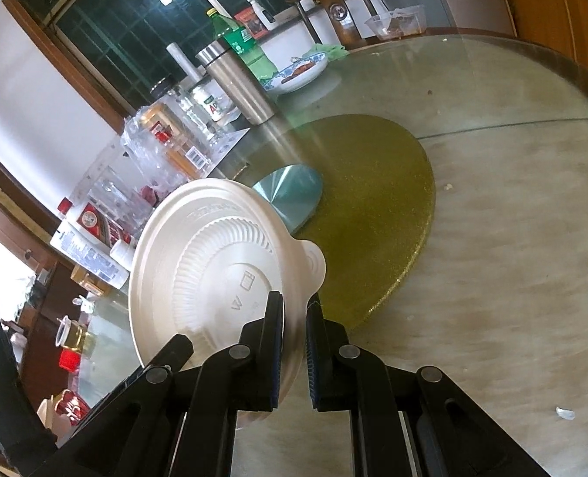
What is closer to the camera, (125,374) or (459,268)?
(459,268)

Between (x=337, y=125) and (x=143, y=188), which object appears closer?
(x=337, y=125)

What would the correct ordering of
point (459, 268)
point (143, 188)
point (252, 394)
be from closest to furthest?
1. point (252, 394)
2. point (459, 268)
3. point (143, 188)

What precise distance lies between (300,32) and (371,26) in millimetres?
903

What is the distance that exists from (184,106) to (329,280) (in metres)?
0.481

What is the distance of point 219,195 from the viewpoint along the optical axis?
0.478ft

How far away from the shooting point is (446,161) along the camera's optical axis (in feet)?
0.732

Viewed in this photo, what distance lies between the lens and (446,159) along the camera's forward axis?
224mm

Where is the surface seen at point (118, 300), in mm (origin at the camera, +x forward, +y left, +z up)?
(427, 336, -119)

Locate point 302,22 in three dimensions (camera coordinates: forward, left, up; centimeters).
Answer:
(116.7, -5.5, 123.2)

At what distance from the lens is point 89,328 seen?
454 mm

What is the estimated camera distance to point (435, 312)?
158 millimetres

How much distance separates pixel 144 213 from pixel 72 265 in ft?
4.226

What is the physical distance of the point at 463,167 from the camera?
0.684ft

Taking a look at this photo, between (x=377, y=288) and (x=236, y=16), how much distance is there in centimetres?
164.9

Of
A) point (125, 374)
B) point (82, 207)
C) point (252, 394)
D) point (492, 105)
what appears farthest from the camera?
point (82, 207)

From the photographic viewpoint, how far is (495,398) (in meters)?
0.103

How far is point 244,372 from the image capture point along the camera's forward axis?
0.075 meters

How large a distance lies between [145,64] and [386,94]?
63.93 inches

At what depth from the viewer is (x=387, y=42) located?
0.506m

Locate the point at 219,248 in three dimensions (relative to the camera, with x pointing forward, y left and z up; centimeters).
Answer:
(18.4, 5.3, -0.7)

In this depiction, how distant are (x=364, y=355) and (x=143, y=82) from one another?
184.3 centimetres

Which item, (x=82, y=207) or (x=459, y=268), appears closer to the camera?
(x=459, y=268)
